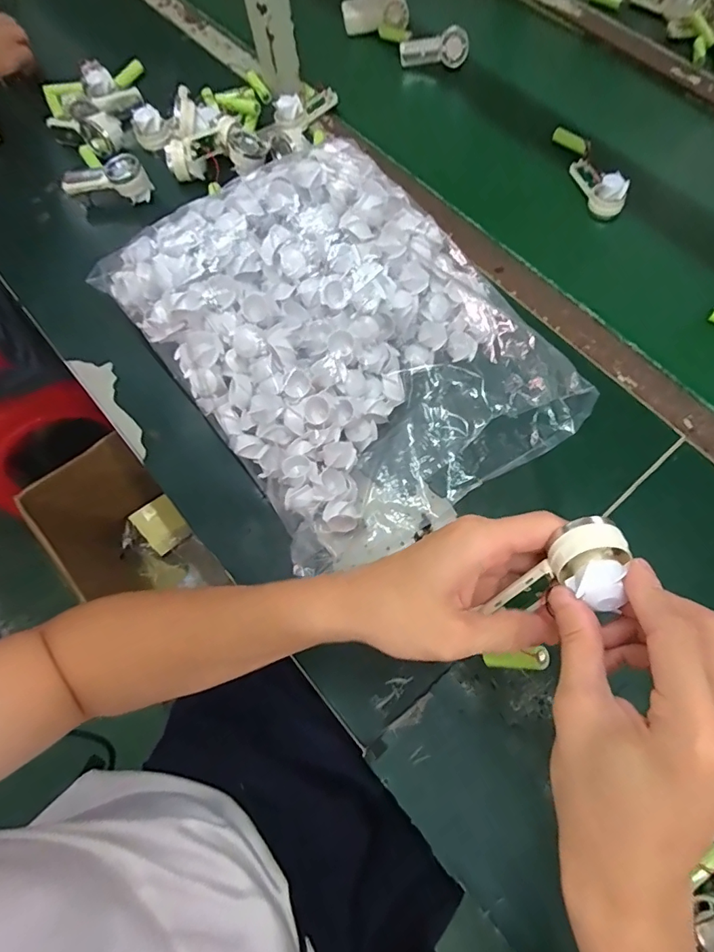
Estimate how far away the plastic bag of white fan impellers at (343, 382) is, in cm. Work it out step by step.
Opposite edges: (221, 186), (453, 518)
True span ≈ 37.7 cm
Span in pixels = sqrt((453 - 221)^2 + (518 - 186)^2) = 405 px
Focal length ≈ 460 px
Depth = focal length * true span / span in pixels = 460 * 37.7 / 405 = 42.8 cm
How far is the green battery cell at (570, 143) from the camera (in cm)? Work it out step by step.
Opposite edges: (552, 132), (588, 151)
True span ≈ 5.1 cm
Span in pixels = sqrt((588 - 552)^2 + (151 - 132)^2) = 41 px
Depth = focal length * true span / span in pixels = 460 * 5.1 / 41 = 57.2 cm
